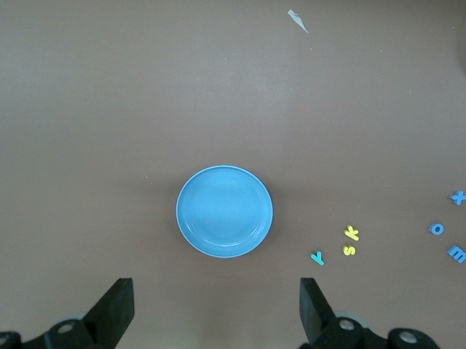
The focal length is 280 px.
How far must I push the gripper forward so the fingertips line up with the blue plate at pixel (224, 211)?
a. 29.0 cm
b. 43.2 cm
b.
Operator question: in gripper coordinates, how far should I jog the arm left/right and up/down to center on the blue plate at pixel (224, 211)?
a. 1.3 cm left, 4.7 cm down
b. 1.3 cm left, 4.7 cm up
a.
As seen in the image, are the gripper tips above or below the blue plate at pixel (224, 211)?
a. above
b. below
b.
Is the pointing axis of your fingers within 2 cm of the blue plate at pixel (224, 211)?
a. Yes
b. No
b.
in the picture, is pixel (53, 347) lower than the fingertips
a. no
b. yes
b.
